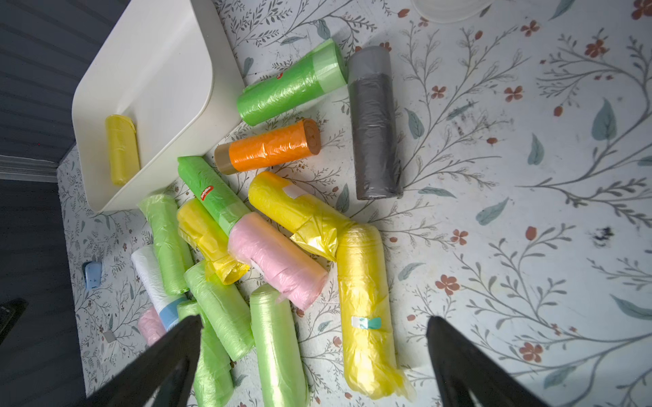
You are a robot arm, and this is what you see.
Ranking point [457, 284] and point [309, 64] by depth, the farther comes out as point [309, 64].
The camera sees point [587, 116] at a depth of 0.19 m.
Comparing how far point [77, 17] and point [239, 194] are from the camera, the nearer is point [239, 194].
